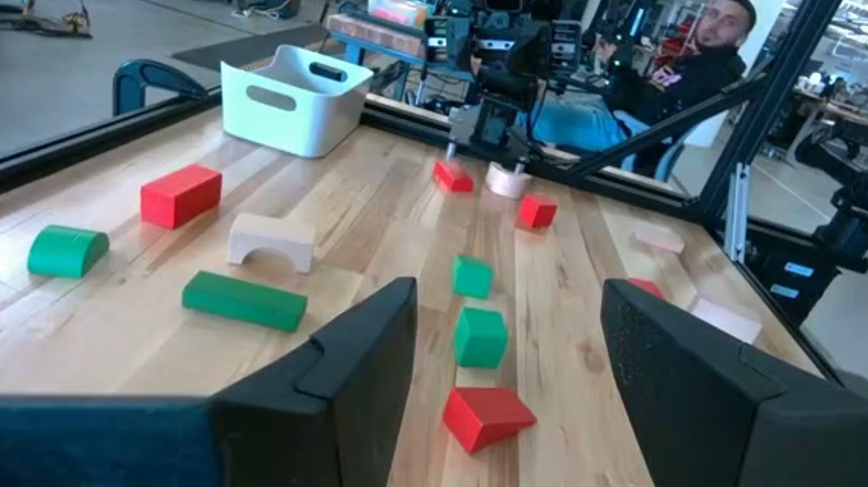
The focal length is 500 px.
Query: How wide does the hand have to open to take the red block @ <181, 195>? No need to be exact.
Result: 0.04 metres.
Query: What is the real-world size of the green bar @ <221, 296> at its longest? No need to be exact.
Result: 0.08 metres.
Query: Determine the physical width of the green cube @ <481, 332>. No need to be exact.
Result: 0.04 metres.
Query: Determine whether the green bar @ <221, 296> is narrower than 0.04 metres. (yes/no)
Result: Yes.
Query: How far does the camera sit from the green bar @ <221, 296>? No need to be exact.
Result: 0.32 metres.
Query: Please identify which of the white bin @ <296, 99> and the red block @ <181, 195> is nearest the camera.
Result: The red block.
